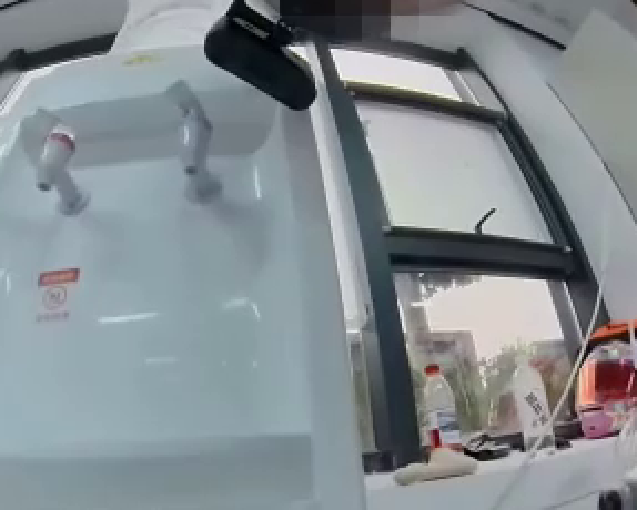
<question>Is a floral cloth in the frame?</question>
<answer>Nope</answer>
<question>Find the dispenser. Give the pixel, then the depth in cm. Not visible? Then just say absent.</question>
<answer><120, 358>, 18.2 centimetres</answer>
